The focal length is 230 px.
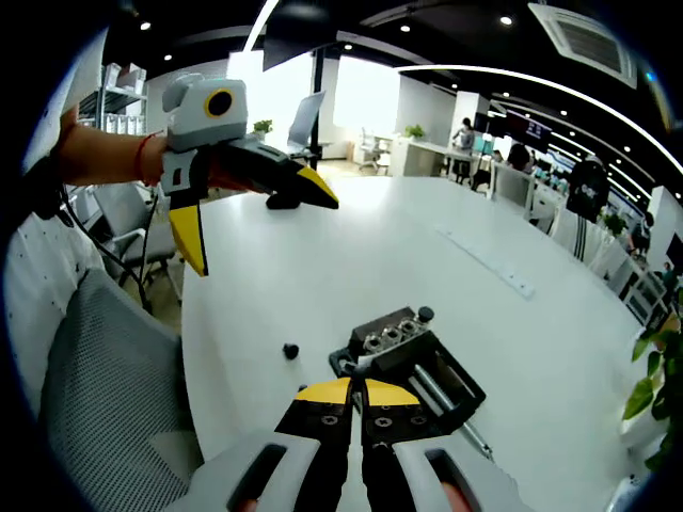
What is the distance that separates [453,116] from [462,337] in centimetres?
699.6

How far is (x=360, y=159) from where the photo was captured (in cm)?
420.9

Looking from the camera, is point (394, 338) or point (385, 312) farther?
point (385, 312)

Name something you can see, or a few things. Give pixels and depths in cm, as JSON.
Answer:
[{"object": "vise", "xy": [412, 357], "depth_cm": 21.4}]

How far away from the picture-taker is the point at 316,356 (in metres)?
0.251

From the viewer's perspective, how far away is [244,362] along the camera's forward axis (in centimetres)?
23.1

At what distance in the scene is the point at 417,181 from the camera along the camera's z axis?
0.928 m

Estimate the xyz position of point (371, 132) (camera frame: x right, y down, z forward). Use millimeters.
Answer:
(395, -2795, 3919)

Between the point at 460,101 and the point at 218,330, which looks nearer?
the point at 218,330

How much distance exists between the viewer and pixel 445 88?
4.313m

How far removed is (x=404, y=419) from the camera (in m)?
0.070

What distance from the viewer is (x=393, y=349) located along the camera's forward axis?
21.8 centimetres

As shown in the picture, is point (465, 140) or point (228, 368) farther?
point (465, 140)

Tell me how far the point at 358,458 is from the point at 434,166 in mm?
4520

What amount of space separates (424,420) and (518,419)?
0.252 metres

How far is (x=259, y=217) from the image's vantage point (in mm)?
516

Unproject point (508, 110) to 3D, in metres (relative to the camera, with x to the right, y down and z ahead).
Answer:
(1.836, -1.902, 1.659)

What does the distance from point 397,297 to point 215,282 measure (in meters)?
0.299
